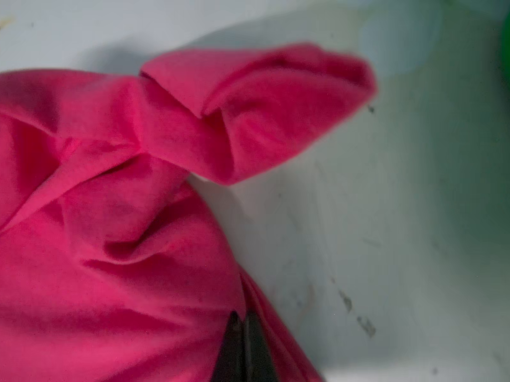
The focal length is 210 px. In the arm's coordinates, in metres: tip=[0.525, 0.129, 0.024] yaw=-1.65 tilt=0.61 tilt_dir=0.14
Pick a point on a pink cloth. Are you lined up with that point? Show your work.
Pink cloth: pixel (89, 281)
Where the gripper would land if lowered straight down: (239, 315)
Gap right in the picture: about -0.067 m
Gap up in the picture: about 0.016 m
Picture right, in the arm's axes = (cos(yaw), sin(yaw)) = (cos(-1.65), sin(-1.65)) = (-0.079, -0.997)
Picture up, in the arm's axes = (-sin(yaw), cos(yaw)) = (0.997, -0.079)
Move = gap right * picture right + gap up * picture up = -0.067 * (-0.079, -0.997) + 0.016 * (0.997, -0.079) = (0.021, 0.066) m
Target = tip + move = (0.525, 0.129) + (0.021, 0.066) = (0.546, 0.195) m
Length of the move = sqrt(0.021^2 + 0.066^2) = 0.069 m
Lined up (within 0.02 m)? 0.069 >= 0.02, so no
